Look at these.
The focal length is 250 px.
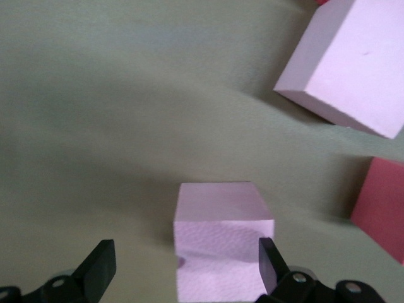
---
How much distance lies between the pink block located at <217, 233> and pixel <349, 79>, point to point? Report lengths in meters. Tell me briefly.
Approximately 0.108 m.

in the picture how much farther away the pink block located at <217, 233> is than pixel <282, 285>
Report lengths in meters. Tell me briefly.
Roughly 0.040 m farther from the camera.

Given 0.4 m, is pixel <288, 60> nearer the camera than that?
Yes.

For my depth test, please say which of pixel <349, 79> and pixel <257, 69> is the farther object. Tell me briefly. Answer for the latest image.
It would be pixel <257, 69>.

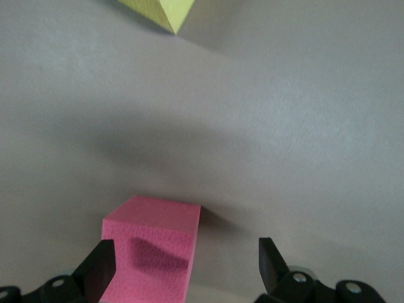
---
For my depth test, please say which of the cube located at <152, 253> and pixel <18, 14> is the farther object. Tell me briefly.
It would be pixel <18, 14>.

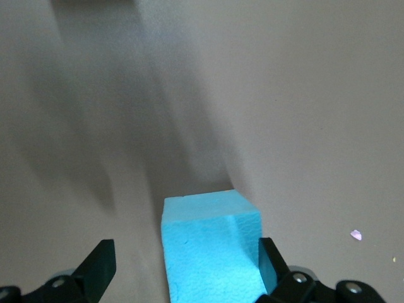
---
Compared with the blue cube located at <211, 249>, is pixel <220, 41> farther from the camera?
Yes.

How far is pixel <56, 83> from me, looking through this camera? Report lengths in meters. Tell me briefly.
0.180 m or so.

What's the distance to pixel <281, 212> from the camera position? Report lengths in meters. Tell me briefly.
0.207 m, roughly.

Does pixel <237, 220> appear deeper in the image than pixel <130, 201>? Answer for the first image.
No.

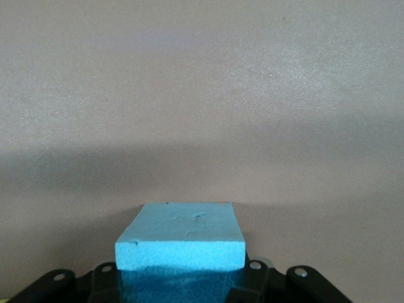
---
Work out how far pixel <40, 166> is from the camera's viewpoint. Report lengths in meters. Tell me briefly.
0.161 m.

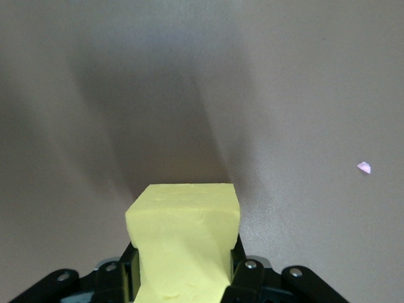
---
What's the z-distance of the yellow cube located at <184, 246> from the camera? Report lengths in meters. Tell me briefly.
It's 0.130 m away.

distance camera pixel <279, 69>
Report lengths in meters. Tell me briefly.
Estimated at 0.179 m.

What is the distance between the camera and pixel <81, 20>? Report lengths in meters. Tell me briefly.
Around 0.179 m.

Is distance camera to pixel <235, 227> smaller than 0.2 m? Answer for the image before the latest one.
Yes.

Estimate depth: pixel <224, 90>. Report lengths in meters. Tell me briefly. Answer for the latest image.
Estimated at 0.182 m.

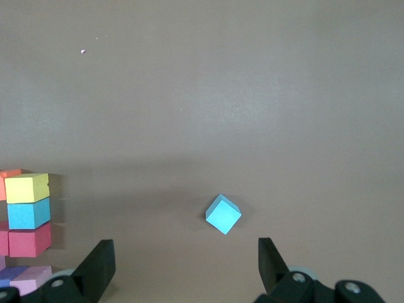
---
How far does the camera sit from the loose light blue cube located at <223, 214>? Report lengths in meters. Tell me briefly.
Somewhere near 0.560 m.

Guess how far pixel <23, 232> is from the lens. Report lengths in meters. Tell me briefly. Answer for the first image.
About 0.214 m.

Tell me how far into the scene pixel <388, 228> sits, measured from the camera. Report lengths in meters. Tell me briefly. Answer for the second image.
Its depth is about 0.203 m.

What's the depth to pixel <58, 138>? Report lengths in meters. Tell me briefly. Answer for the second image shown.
The camera is 0.211 m from pixel <58, 138>.

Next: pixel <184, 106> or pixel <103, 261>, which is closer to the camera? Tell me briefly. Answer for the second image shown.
The nearer one is pixel <103, 261>.

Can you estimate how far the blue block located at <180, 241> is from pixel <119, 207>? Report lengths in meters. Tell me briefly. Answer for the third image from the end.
roughly 0.074 m

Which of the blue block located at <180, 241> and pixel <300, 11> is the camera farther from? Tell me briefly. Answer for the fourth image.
Farther: pixel <300, 11>

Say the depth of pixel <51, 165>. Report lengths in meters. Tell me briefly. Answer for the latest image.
Somewhere near 0.606 m.

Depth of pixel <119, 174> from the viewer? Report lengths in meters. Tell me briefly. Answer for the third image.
0.190 m from the camera.

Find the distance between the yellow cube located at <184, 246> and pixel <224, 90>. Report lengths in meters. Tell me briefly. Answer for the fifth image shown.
Estimated: 0.113 m.

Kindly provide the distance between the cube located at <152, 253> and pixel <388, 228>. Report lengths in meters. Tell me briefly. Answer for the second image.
Around 0.193 m.

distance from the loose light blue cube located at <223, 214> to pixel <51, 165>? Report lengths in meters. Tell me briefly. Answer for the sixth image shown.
About 0.440 m.

